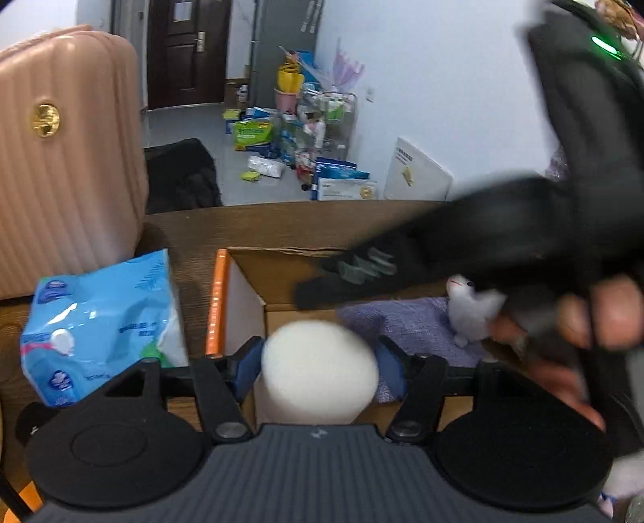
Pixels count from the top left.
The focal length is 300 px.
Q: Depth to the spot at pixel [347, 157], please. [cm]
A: around 184 centimeters
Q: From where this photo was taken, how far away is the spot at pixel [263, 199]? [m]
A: around 1.84 meters
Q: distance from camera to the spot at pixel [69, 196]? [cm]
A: around 16 centimeters
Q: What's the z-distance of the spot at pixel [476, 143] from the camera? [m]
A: around 0.87 meters
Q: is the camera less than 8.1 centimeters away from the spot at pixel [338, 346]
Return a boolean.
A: false
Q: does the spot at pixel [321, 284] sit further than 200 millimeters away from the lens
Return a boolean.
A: false
